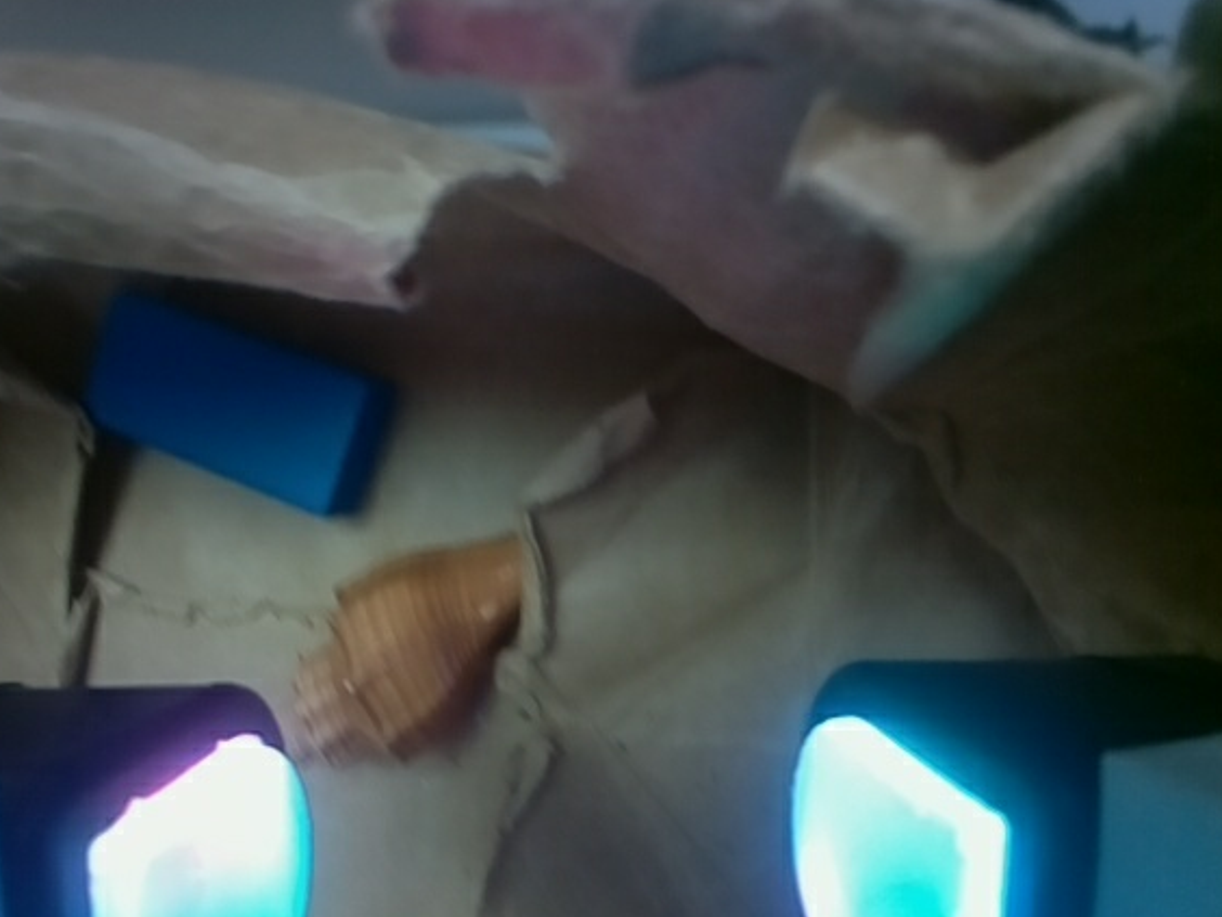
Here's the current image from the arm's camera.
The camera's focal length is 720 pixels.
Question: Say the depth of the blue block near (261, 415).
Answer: 14.4 cm

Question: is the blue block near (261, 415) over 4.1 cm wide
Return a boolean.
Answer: false

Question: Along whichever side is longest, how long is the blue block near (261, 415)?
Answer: 6.4 cm

